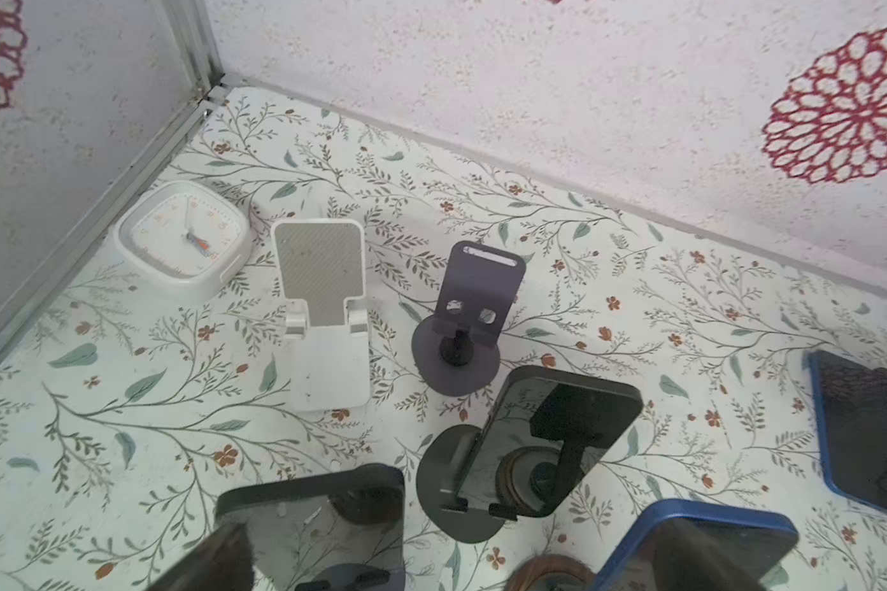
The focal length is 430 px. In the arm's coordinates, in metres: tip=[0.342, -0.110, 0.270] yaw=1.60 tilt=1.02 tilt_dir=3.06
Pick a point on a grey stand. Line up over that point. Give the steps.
Grey stand: at (471, 526)
Going straight down, the gripper lands at: (402, 567)
Gap right in the image ~ 0.053 m
Gap up in the image ~ 0.026 m
Image right, in the arm's axes = (cos(yaw), sin(yaw)) = (cos(1.60), sin(1.60)) = (-0.029, 1.000)
Image up, in the arm's axes = (-sin(yaw), cos(yaw)) = (-1.000, -0.029)
Move = gap right * image right + gap up * image up = 0.053 * (-0.029, 1.000) + 0.026 * (-1.000, -0.029) = (-0.028, 0.052) m
Goal = tip + move = (0.342, -0.110) + (-0.028, 0.052) = (0.314, -0.058) m
Distance to move = sqrt((-0.028)**2 + 0.052**2) = 0.059 m
Lined up already (within 0.02 m)? 0.059 >= 0.02, so no
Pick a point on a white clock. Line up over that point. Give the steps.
White clock: at (183, 234)
Going straight down, the gripper lands at: (402, 567)
Gap right in the image ~ -0.214 m
Gap up in the image ~ 0.240 m
Image right, in the arm's axes = (cos(yaw), sin(yaw)) = (cos(1.60), sin(1.60)) = (-0.029, 1.000)
Image up, in the arm's axes = (-sin(yaw), cos(yaw)) = (-1.000, -0.029)
Move = gap right * image right + gap up * image up = -0.214 * (-0.029, 1.000) + 0.240 * (-1.000, -0.029) = (-0.234, -0.221) m
Goal = tip + move = (0.342, -0.110) + (-0.234, -0.221) = (0.108, -0.331) m
Distance to move = sqrt((-0.234)**2 + (-0.221)**2) = 0.322 m
Lined up already (within 0.02 m)? 0.322 >= 0.02, so no
